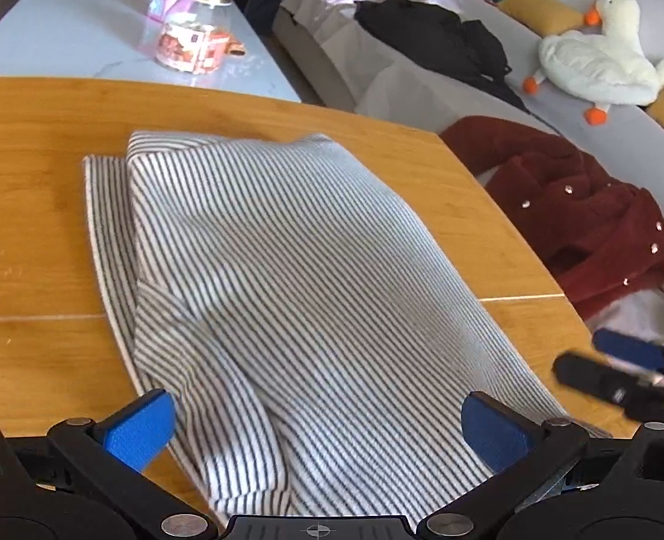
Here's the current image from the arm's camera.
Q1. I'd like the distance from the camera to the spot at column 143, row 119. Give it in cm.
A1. 32.3cm.

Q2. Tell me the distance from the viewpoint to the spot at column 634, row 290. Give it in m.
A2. 0.699m.

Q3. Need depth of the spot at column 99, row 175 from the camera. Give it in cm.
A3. 24.2cm.

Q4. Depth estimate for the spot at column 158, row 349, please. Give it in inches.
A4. 6.5in.

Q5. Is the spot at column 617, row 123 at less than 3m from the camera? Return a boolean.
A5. True

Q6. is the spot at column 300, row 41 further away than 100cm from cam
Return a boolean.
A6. True

